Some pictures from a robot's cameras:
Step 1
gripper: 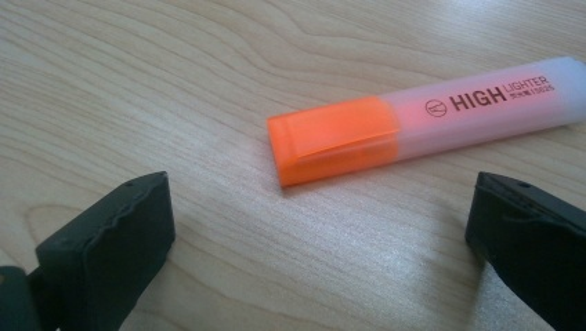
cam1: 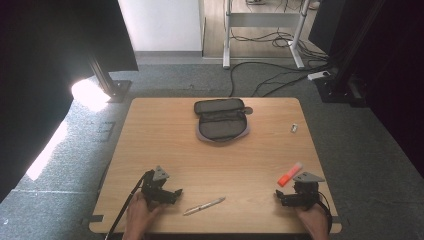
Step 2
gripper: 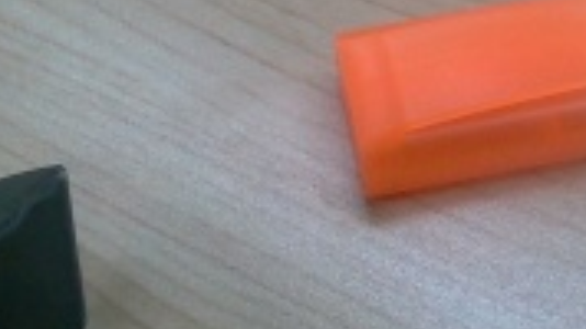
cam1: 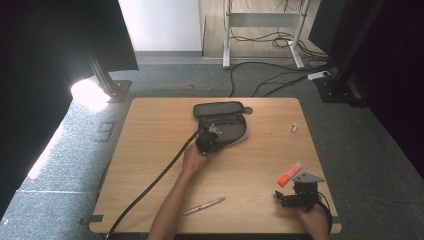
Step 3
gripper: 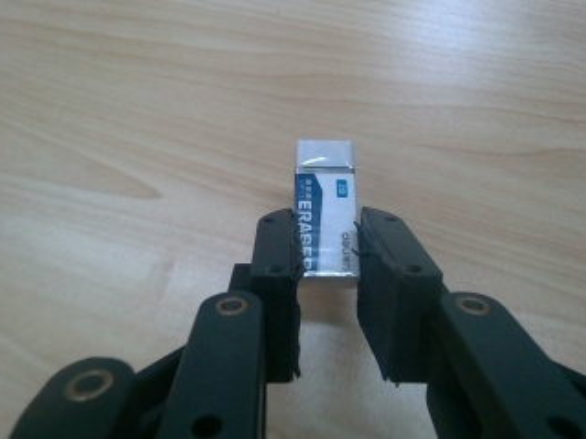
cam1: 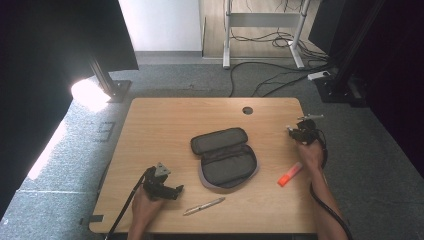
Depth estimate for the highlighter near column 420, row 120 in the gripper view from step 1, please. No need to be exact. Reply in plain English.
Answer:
It's 4 in away.
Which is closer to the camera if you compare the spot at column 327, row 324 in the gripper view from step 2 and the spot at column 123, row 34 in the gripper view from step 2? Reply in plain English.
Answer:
The spot at column 327, row 324 in the gripper view from step 2, by the look of it.
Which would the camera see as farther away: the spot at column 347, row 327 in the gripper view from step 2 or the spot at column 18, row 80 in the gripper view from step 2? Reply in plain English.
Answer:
The spot at column 18, row 80 in the gripper view from step 2 sits farther back.
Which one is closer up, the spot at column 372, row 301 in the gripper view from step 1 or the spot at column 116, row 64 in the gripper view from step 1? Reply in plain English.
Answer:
The spot at column 372, row 301 in the gripper view from step 1 is closer.
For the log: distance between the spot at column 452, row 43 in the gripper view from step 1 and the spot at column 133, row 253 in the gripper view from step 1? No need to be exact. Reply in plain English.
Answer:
About 6 in.
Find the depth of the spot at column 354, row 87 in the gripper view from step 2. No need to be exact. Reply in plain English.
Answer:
Close to 4 in.
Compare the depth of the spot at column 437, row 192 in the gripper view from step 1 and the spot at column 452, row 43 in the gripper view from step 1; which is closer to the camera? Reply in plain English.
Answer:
Closer: the spot at column 437, row 192 in the gripper view from step 1
